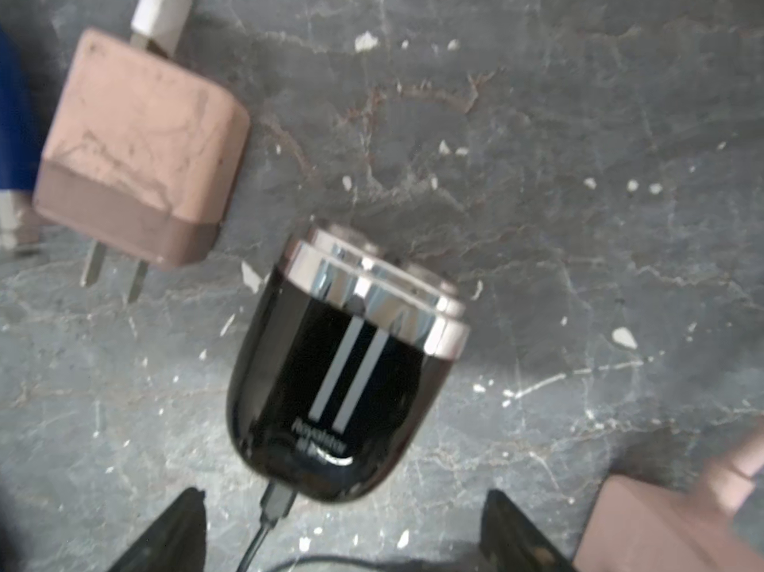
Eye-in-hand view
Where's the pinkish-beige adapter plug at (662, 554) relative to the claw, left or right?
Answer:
right
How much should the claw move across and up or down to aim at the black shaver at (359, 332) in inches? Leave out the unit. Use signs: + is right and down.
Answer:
[0.1, -1.4]
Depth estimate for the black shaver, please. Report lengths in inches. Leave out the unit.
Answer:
3.8
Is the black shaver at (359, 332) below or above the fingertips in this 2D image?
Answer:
above
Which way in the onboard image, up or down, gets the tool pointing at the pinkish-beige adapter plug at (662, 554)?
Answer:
down
